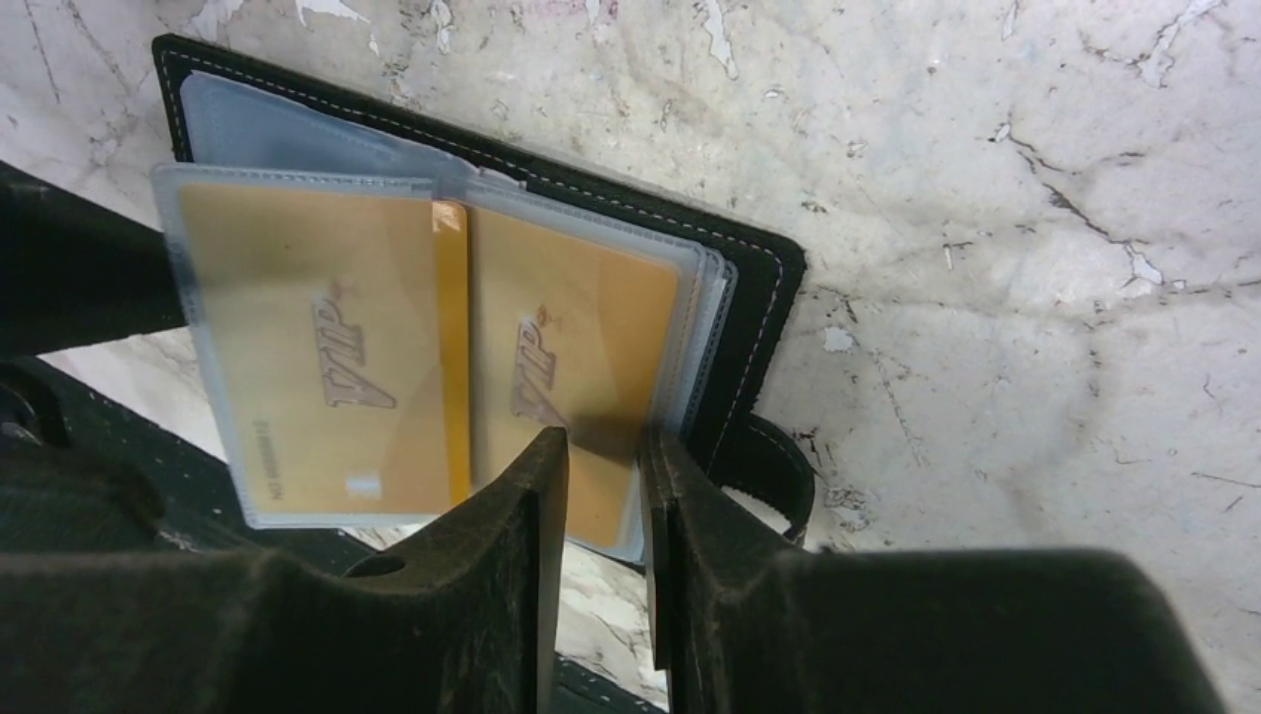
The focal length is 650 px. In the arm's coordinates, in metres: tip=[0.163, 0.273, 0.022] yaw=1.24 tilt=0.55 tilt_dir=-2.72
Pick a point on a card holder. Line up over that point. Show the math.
Card holder: at (747, 452)
Spot straight below the gripper: (610, 435)
Offset right in the image ≈ 0.031 m
Offset up in the image ≈ 0.000 m
Image right, in the arm's axes = (cos(yaw), sin(yaw)) = (cos(1.24), sin(1.24)) = (0.325, 0.946)
Image up, in the arm's axes = (-sin(yaw), cos(yaw)) = (-0.946, 0.325)
Move = offset right × image right + offset up × image up = 0.031 × (0.325, 0.946) + 0.000 × (-0.946, 0.325) = (0.010, 0.029) m
Target = tip + move = (0.163, 0.273) + (0.010, 0.029) = (0.173, 0.302) m
Length of the move = √(0.010² + 0.029²) = 0.031 m
Lined up before moving (within 0.02 m)? 0.031 ≥ 0.02, so no
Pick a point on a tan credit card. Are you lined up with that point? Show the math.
Tan credit card: at (330, 271)
Spot straight below the gripper: (610, 435)
Offset right in the image ≈ -0.054 m
Offset up in the image ≈ 0.040 m
Image right, in the arm's axes = (cos(yaw), sin(yaw)) = (cos(1.24), sin(1.24)) = (0.325, 0.946)
Image up, in the arm's axes = (-sin(yaw), cos(yaw)) = (-0.946, 0.325)
Move = offset right × image right + offset up × image up = -0.054 × (0.325, 0.946) + 0.040 × (-0.946, 0.325) = (-0.055, -0.038) m
Target = tip + move = (0.163, 0.273) + (-0.055, -0.038) = (0.108, 0.235) m
Length of the move = √((-0.055)² + (-0.038)²) = 0.067 m
Lined up (within 0.02 m)? 0.067 ≥ 0.02, so no
